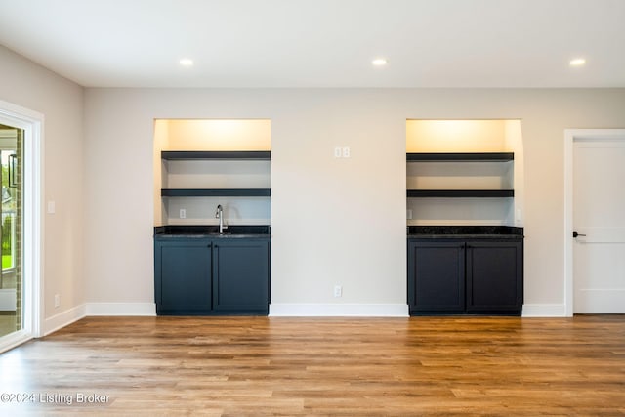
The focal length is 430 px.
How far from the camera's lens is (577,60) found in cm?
380

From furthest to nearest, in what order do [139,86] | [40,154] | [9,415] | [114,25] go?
[139,86] > [40,154] > [114,25] > [9,415]

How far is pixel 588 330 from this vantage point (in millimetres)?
4156

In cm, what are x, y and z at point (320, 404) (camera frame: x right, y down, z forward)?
(5, 118, 257)

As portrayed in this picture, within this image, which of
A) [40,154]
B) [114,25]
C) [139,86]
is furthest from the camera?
[139,86]

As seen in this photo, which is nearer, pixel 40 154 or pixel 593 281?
pixel 40 154

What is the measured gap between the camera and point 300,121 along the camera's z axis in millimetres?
4750

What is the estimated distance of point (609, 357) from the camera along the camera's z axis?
339cm

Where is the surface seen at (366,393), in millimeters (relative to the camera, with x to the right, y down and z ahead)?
(347, 1180, 2732)

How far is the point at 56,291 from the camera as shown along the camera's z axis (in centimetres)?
424

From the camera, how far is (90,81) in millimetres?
4488

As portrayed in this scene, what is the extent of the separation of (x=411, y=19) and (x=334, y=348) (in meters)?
2.64

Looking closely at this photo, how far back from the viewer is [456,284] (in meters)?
4.60

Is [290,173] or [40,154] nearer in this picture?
[40,154]

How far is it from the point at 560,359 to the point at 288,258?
267cm

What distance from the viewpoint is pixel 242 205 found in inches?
201

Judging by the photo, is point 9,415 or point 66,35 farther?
point 66,35

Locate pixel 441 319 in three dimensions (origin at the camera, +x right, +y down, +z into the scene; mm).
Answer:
(1372, 1181, 4531)

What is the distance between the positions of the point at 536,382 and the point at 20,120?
15.1ft

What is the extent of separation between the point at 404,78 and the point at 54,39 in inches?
123

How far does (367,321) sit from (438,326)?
72 cm

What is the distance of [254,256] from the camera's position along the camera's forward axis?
4656 mm

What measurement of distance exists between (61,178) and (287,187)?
7.56 ft
